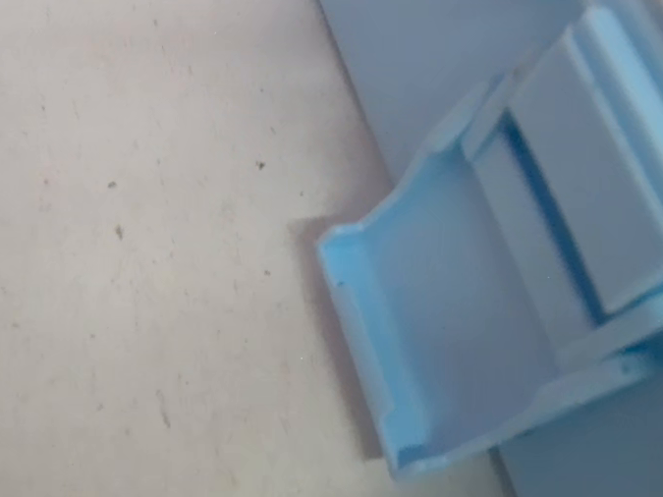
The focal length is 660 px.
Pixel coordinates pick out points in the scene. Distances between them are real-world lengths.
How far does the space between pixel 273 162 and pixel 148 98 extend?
3.1 centimetres

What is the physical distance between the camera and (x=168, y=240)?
13.8 cm

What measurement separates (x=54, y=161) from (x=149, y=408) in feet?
0.18

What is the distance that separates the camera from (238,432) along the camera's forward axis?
124 millimetres

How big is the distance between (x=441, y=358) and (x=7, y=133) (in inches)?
3.93

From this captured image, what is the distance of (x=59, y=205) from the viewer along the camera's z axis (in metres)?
0.13

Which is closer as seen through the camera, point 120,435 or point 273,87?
point 120,435

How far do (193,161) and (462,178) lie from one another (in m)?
0.06

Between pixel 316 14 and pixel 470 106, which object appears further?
pixel 316 14

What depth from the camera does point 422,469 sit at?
0.390ft

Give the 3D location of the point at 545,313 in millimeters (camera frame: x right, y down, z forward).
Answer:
(32, 10, 103)

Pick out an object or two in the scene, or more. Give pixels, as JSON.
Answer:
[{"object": "blue latch", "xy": [441, 324]}]

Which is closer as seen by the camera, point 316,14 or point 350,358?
point 350,358

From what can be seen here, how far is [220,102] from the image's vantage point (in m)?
0.16

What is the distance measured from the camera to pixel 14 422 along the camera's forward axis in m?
0.11

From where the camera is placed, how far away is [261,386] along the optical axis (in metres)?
0.13

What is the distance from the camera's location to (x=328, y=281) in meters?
0.13

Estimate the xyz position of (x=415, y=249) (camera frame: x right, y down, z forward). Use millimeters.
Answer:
(15, 1, 128)
